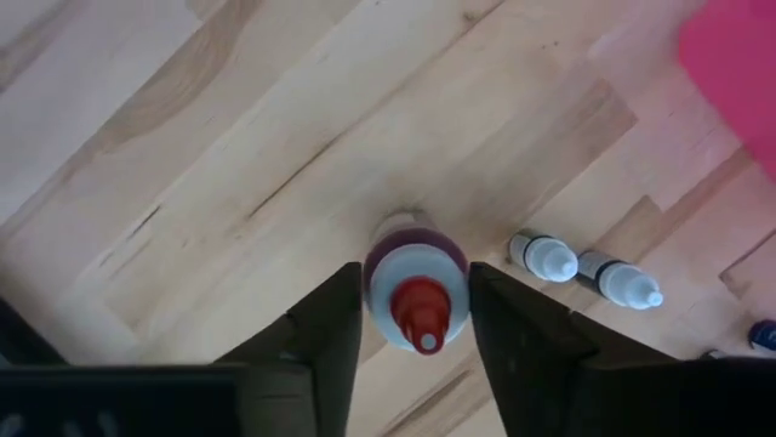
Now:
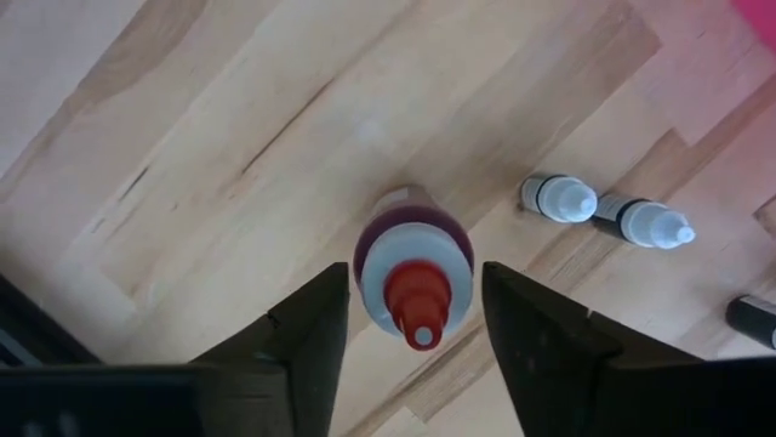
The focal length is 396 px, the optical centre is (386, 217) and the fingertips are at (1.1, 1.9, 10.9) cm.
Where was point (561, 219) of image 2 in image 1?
[545, 277]
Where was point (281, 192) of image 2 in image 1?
[286, 235]
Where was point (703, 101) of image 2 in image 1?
[674, 172]
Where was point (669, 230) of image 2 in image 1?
[642, 293]
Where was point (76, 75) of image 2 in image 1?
[100, 118]
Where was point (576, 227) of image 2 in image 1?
[558, 284]
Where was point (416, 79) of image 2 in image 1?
[419, 137]
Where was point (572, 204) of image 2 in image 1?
[556, 265]
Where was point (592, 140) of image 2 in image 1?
[575, 201]
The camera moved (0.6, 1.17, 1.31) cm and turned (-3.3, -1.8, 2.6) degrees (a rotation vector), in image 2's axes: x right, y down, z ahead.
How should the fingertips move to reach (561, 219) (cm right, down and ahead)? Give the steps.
Match in image 1: (545, 277)
Lens distortion: small
Corrected for the turn = (545, 277) rotated by (3.3, 1.8, -2.6) degrees = (561, 247)
Disparity in y = 247 - 219 = 28 px
Pixels from centre = 247 - 217 = 30 px
Depth = (focal length × move down - pixels from centre × move ahead) / disparity = (396 × 1.17 - 30 × 1.31) / 28 = (463.32 - 39.3) / 28 = 424.02 / 28 = 15.1 cm
Right of the camera = (x - centre x) × depth / focal length = (561 - 386) × 15.1 / 396 = 6.7 cm
Down from the camera = (y - centre y) × depth / focal length = (219 - 217) × 15.1 / 396 = 0.1 cm
Offset = (right, down, depth) - fingertips = (6.7, 0.1, 15.1) - (1.1, 1.9, 10.9) = (5.6, -1.8, 4.2) cm
Would the fingertips close on that exact spot? no
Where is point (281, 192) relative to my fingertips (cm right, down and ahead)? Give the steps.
Match in image 1: (286, 235)
Lens distortion: small
Corrected for the turn = (286, 235) rotated by (3.3, 1.8, -2.6) degrees = (300, 216)
Disparity in y = 216 - 192 = 24 px
Pixels from centre = 216 - 217 = -1 px
Depth = (focal length × move down - pixels from centre × move ahead) / disparity = (396 × 1.17 - (-1) × 1.31) / 24 = (463.32 - (-1.31)) / 24 = 464.63 / 24 = 19.4 cm
Right of the camera = (x - centre x) × depth / focal length = (281 - 386) × 19.4 / 396 = -5.1 cm
Down from the camera = (y - centre y) × depth / focal length = (192 - 217) × 19.4 / 396 = -1.2 cm
Offset = (right, down, depth) - fingertips = (-5.1, -1.2, 19.4) - (1.1, 1.9, 10.9) = (-6.2, -3.1, 8.5) cm
Would the fingertips close on that exact spot? no
